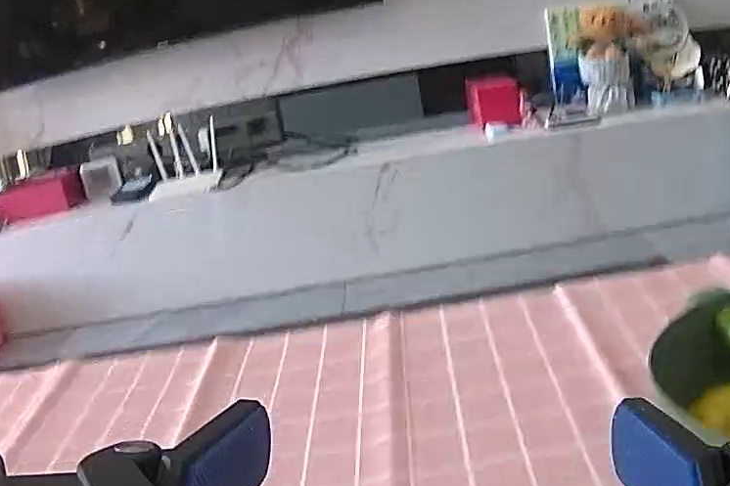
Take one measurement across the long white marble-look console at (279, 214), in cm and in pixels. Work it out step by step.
Physical size ≈ 32.4 cm
Endpoints: (272, 169), (292, 290)
Size in pixels = √((292 - 272)² + (290 - 169)²) = 123 px
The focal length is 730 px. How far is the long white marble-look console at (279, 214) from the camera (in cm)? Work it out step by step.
Distance = focal length × physical size / size in pixels = 730 × 32.4 / 123 = 192.3 cm
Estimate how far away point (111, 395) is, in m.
0.633
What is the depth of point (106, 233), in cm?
182.1
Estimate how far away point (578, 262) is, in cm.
179.8
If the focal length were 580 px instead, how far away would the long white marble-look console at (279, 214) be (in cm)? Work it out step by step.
Distance = focal length × physical size / size in pixels = 580 × 32.4 / 123 = 152.8 cm
